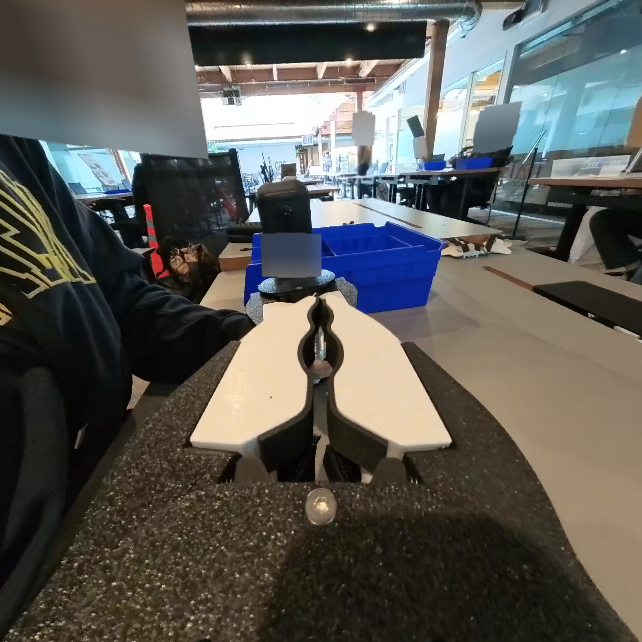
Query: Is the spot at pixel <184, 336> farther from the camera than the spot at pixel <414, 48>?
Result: no
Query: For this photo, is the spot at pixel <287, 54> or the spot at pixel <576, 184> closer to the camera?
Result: spot at pixel <576, 184>
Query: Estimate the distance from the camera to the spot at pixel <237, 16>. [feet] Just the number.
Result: 11.1
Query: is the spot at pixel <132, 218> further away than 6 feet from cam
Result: yes
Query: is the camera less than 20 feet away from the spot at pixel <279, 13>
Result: yes
